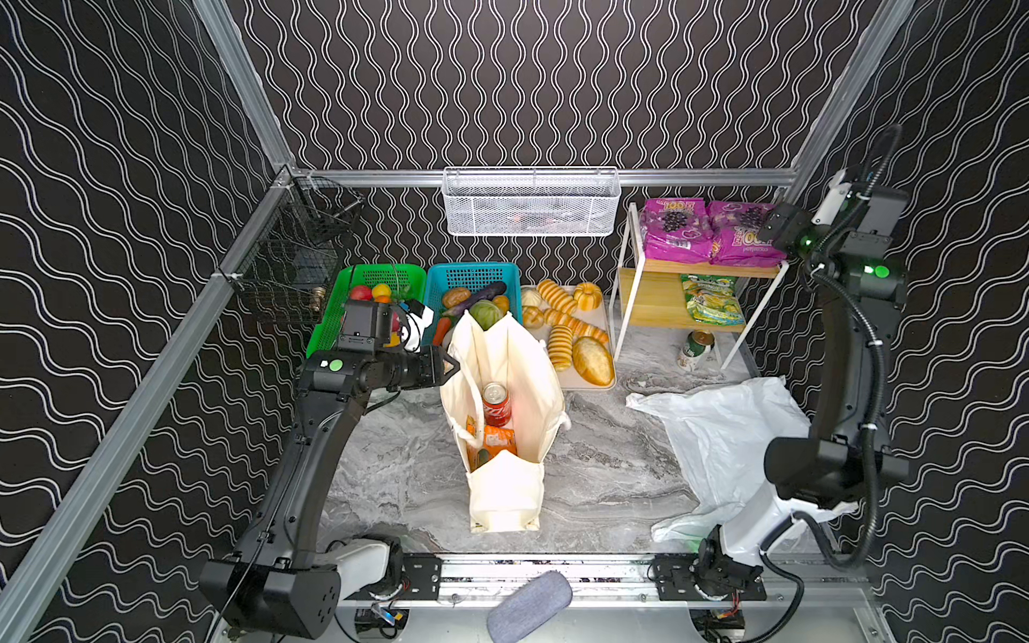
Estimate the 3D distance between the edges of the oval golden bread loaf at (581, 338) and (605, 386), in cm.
14.1
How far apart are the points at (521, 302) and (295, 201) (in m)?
0.617
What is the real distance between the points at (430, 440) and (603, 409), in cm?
42.6
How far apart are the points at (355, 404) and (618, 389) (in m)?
0.711
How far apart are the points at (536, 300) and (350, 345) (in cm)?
71.1
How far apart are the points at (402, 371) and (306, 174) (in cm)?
62.7
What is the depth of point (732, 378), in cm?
104.8
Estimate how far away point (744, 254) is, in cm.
78.3
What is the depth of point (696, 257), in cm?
79.1
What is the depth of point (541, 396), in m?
0.789
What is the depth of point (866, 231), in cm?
50.6
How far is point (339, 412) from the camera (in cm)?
45.8
